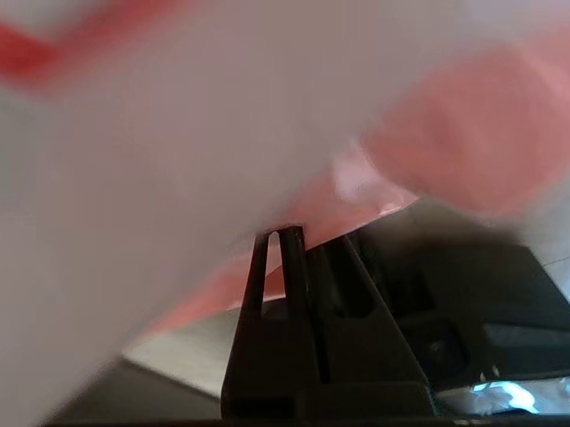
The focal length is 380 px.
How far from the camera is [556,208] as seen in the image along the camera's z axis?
1.828 ft

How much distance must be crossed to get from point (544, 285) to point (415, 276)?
0.146m

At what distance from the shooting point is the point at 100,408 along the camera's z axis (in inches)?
30.03

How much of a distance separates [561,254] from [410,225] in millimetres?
283

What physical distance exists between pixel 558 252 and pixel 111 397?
2.884ft

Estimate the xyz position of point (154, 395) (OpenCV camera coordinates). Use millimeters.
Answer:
(-306, 426, 876)

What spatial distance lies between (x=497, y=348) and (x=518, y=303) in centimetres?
8.4

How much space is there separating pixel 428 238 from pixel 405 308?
0.142 metres

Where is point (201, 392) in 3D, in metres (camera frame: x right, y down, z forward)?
(-0.221, 0.472, 0.999)

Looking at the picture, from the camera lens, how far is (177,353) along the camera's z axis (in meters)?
0.822

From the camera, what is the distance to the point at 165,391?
904 millimetres

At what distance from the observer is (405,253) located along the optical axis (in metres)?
0.596

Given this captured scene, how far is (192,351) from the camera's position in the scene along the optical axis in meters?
0.820

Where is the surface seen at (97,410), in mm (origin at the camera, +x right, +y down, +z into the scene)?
(-383, 400, 756)

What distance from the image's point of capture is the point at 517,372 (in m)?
0.347

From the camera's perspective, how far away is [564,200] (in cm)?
54.6

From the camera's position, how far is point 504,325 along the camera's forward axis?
38.1cm
